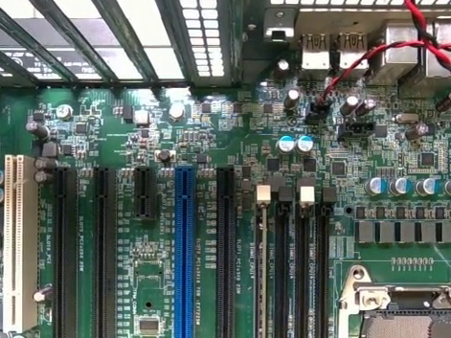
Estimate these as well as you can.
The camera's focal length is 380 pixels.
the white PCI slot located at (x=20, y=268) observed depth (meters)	0.179
